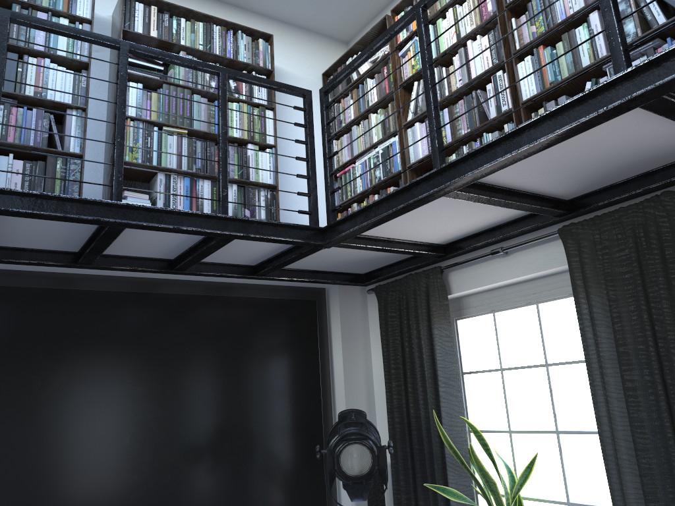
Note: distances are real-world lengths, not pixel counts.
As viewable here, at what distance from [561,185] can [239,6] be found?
2892 mm

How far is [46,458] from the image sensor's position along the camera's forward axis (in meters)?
3.07

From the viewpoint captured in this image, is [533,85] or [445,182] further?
[533,85]

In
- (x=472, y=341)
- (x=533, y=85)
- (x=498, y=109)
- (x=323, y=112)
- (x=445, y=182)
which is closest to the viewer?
(x=445, y=182)

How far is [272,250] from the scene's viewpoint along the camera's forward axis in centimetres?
347

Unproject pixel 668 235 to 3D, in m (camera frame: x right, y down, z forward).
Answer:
(1.39, 0.03, 2.45)

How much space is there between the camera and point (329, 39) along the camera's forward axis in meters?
4.86

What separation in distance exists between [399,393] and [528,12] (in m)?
2.38

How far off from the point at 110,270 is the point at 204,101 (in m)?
1.20

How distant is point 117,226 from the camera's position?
260 cm

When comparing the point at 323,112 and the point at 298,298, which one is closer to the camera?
the point at 323,112

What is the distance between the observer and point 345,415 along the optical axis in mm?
3184

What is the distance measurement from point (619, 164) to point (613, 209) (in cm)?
37

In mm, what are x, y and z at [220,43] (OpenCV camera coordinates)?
(-787, -1251, 3930)

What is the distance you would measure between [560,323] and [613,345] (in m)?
0.51

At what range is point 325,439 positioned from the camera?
3.98 meters

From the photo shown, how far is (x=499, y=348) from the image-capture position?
342 cm

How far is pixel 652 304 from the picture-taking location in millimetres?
2476

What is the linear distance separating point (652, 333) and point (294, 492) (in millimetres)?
2423

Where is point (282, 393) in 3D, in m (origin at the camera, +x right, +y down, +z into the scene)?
(-0.37, 1.10, 3.90)

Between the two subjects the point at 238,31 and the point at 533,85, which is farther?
the point at 238,31

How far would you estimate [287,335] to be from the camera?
404 cm

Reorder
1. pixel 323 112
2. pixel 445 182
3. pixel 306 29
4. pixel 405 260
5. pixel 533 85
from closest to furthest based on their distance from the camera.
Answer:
pixel 445 182
pixel 533 85
pixel 323 112
pixel 405 260
pixel 306 29
